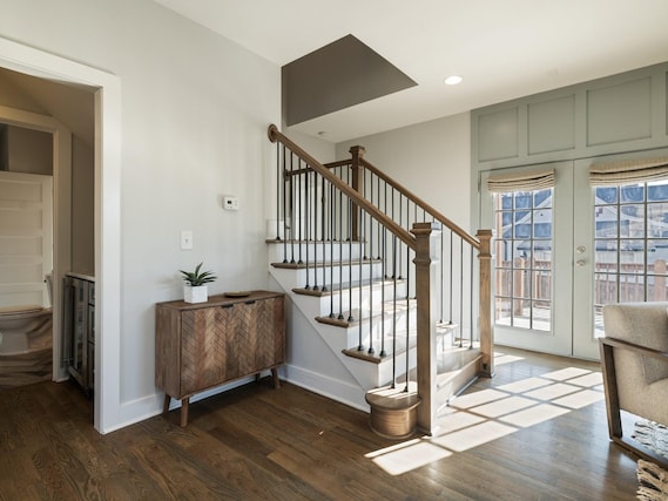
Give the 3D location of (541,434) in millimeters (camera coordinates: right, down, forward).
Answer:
(1201, 1068, 2149)

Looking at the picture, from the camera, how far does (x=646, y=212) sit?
335 cm

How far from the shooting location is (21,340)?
3.55m

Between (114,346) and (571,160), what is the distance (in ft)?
13.7

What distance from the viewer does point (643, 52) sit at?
9.92ft

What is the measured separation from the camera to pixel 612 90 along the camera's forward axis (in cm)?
342

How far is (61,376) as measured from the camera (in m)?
2.88

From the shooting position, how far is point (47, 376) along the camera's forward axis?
2.98 meters

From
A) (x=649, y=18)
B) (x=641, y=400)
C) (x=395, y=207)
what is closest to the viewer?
(x=641, y=400)

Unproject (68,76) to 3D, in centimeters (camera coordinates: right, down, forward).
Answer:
(-148, -97, 198)

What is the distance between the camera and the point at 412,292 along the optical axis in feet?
15.3

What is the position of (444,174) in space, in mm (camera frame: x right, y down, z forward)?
(1313, -912, 4396)

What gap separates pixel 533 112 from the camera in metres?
3.81

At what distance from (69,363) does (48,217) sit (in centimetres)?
271

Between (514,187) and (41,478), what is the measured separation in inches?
170

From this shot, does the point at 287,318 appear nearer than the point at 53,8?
No

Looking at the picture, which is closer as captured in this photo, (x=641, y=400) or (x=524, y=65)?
(x=641, y=400)

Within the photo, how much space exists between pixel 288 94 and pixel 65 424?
164 inches

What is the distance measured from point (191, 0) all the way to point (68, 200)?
1.87 meters

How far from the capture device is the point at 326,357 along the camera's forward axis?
266 centimetres

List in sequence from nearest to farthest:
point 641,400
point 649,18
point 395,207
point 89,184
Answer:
point 641,400
point 649,18
point 89,184
point 395,207

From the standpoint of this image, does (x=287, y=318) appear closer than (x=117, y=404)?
No

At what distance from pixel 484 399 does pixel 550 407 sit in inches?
16.1
